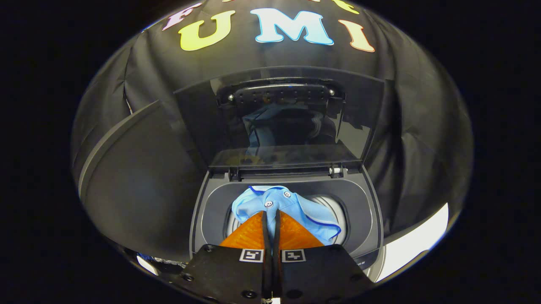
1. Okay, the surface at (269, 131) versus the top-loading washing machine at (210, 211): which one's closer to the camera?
The surface at (269, 131).
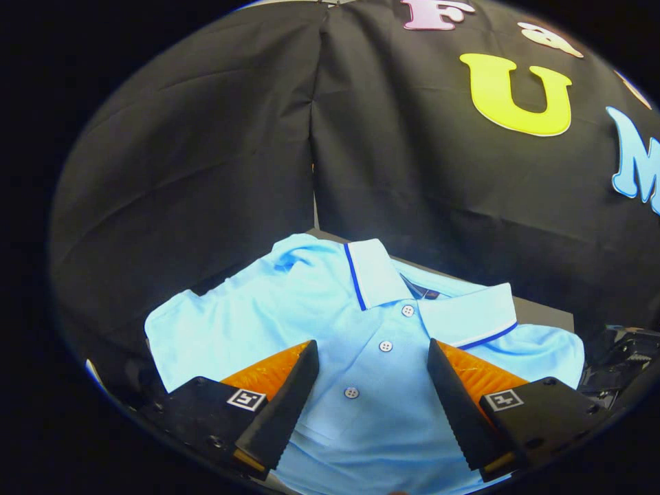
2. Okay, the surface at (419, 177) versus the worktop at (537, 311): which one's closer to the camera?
The worktop at (537, 311).
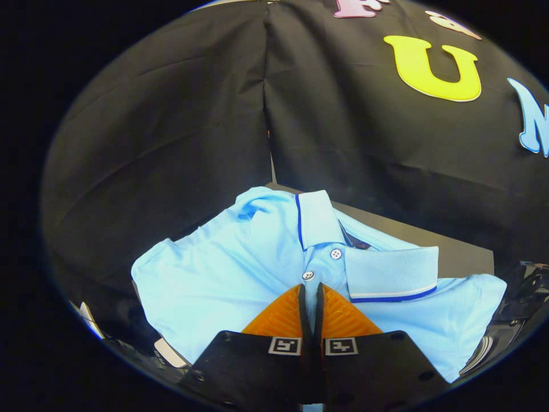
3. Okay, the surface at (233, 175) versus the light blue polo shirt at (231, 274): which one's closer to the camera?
The light blue polo shirt at (231, 274).
